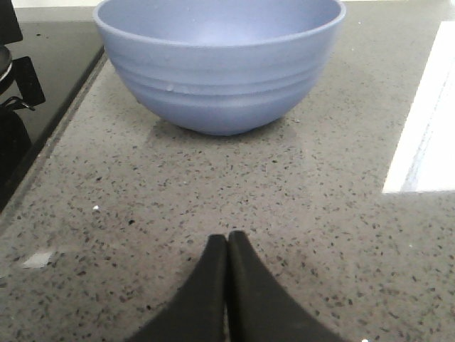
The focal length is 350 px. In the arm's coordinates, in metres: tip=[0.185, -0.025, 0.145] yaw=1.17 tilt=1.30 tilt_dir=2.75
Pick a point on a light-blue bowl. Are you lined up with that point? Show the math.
Light-blue bowl: pixel (220, 64)
Going straight down, the gripper lands at: (234, 309)
Offset right in the image ≈ -0.003 m
Offset up in the image ≈ 0.088 m
Image right, in the arm's axes = (cos(yaw), sin(yaw)) = (cos(1.17), sin(1.17)) = (0.390, 0.921)
Image up, in the arm's axes = (-sin(yaw), cos(yaw)) = (-0.921, 0.390)
Move = offset right · image right + offset up · image up = -0.003 · (0.390, 0.921) + 0.088 · (-0.921, 0.390) = (-0.082, 0.032) m
Goal = tip + move = (0.185, -0.025) + (-0.082, 0.032) = (0.103, 0.007) m
Length of the move = √((-0.082)² + 0.032²) = 0.088 m
Lined up (within 0.02 m)? 0.088 ≥ 0.02, so no
